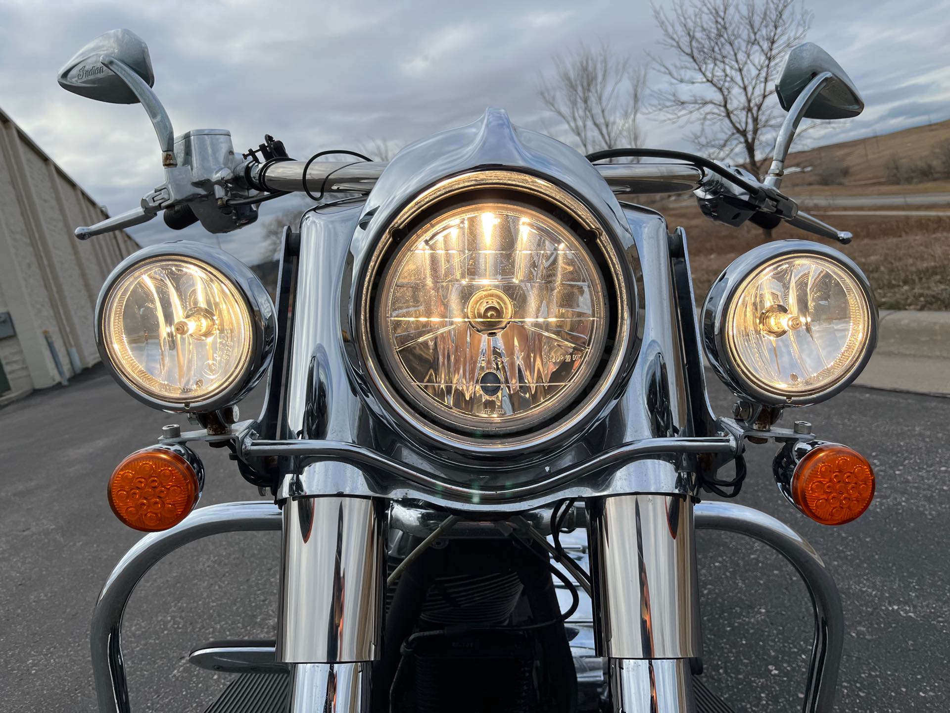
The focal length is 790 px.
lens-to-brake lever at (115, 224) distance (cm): 80.9
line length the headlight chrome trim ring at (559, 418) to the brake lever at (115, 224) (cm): 53.3
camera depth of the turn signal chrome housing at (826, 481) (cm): 58.4
